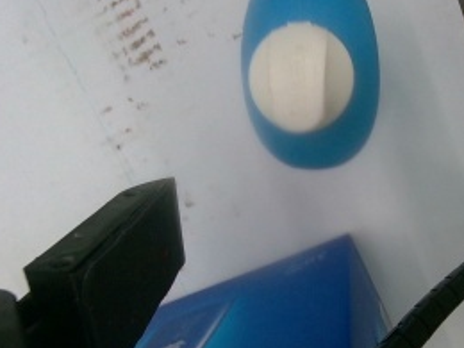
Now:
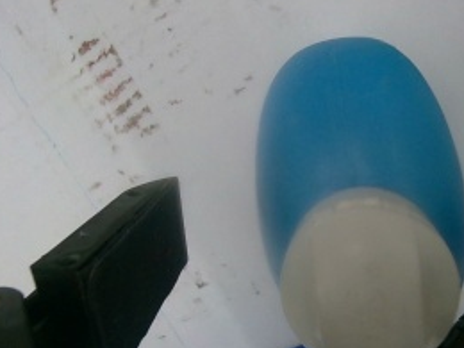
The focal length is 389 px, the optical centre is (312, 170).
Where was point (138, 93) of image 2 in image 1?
[151, 32]
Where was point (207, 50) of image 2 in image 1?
[213, 0]
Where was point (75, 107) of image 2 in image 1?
[96, 40]
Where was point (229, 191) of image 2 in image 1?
[221, 122]
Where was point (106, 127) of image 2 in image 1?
[121, 59]
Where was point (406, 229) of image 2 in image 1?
[327, 36]
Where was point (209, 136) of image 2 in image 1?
[208, 73]
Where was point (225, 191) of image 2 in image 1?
[218, 122]
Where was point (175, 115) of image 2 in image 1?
[181, 53]
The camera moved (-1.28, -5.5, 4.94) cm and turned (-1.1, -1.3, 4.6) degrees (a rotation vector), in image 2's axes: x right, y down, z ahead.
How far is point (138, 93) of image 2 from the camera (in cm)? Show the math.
Same point in image 1: (151, 32)
Lens distortion: small
With the camera's turn undone = (151, 32) rotated by (1.1, 1.3, -4.6) degrees = (149, 38)
Shift in y = 38 - 93 = -55 px
Pixels from centre = 38 - 170 = -132 px
Depth = (focal length * move down - pixels from centre * move ahead) / shift = (389 * (-5.5) - (-132) * 4.94) / (-55) = (-2139.5 - (-652.08)) / (-55) = -1487.42 / (-55) = 27.0 cm
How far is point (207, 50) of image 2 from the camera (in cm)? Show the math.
Same point in image 1: (213, 0)
Lens distortion: small
With the camera's turn undone = (213, 0) rotated by (1.1, 1.3, -4.6) degrees = (208, 0)
Shift in y = 0 - 50 = -50 px
Pixels from centre = 0 - 170 = -170 px
Depth = (focal length * move down - pixels from centre * move ahead) / shift = (389 * (-5.5) - (-170) * 4.94) / (-50) = (-2139.5 - (-839.8)) / (-50) = -1299.7 / (-50) = 26.0 cm
